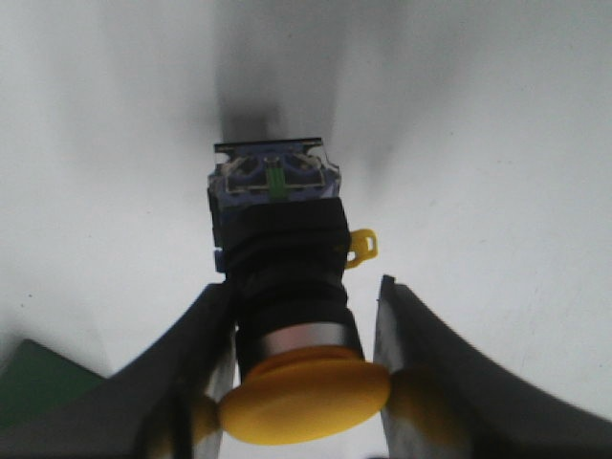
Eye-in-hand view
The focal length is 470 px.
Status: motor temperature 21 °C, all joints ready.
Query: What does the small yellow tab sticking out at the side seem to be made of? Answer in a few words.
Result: Plastic, by the look of it.
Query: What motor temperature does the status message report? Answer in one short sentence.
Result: The motor temperature is 21 °C.
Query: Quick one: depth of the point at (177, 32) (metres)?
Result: 0.139 meters
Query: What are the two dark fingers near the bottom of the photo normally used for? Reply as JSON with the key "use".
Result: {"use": "gripping and holding objects"}
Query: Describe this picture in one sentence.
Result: A blurry gripper with dark fingers is near a small black device with an orange end and a yellow tab, above a pale surface.
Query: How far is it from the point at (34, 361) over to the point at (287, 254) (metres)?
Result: 0.159 meters
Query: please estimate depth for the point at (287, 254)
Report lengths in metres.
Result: 0.111 meters
